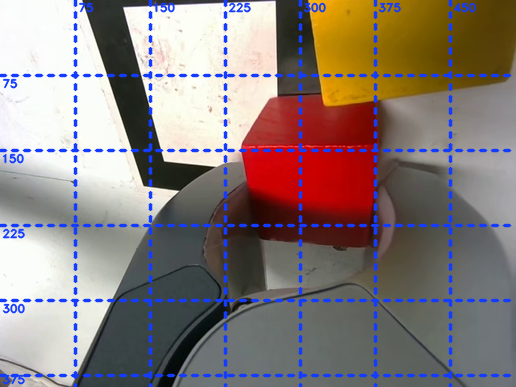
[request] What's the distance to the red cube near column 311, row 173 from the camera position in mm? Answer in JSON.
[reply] {"estimate_mm": 95}
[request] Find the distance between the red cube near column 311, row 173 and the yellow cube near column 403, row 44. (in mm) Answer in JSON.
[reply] {"estimate_mm": 40}
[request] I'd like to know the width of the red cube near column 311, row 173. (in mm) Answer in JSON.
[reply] {"estimate_mm": 39}
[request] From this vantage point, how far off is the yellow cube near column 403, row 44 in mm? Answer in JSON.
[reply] {"estimate_mm": 71}
